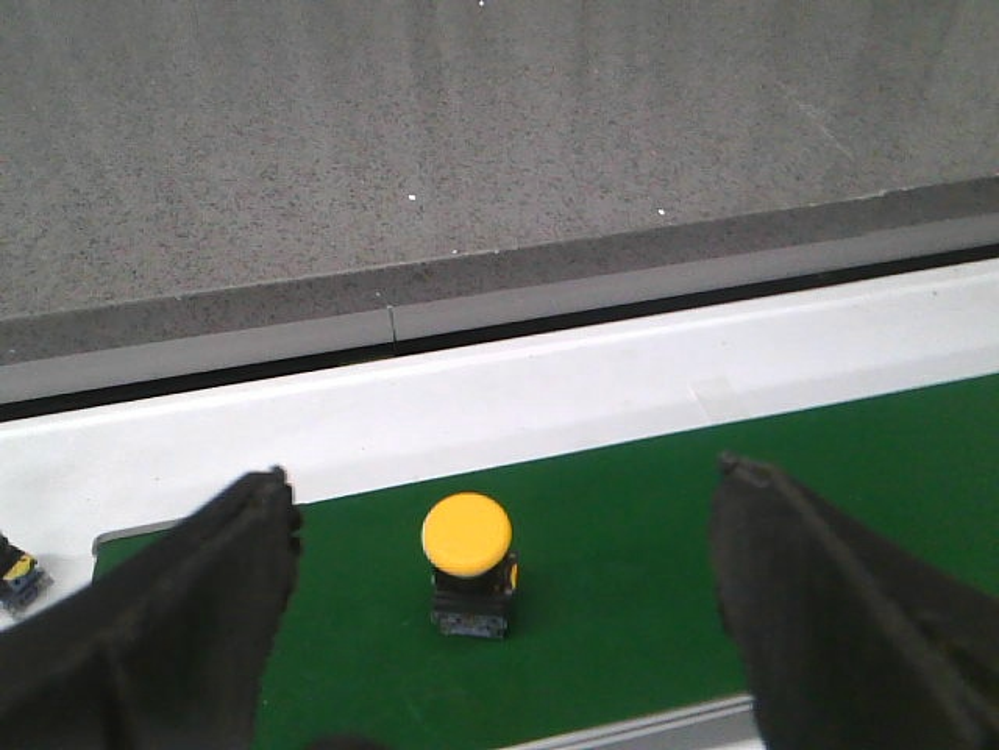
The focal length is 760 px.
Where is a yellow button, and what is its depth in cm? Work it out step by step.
Location: (465, 530)
Edges: (434, 566), (497, 503)
Size in the image = sqrt((497 - 434)**2 + (566 - 503)**2) = 89 px
Real size ~ 3.9 cm
Depth = focal length * real size / size in the image = 760 * 3.9 / 89 = 33.3 cm
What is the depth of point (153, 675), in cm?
7.6
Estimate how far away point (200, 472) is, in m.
0.523
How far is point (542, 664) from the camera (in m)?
0.361
